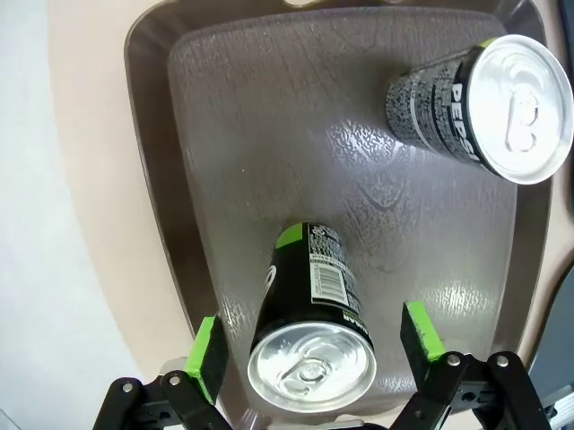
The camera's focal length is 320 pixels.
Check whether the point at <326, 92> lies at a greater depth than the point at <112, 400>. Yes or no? yes
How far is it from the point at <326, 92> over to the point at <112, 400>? 19.5 cm
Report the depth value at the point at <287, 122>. 19.9 cm
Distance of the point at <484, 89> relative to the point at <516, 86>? 1.4 cm
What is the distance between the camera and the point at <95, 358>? 29.0 cm
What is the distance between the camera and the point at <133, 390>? 8.5 cm
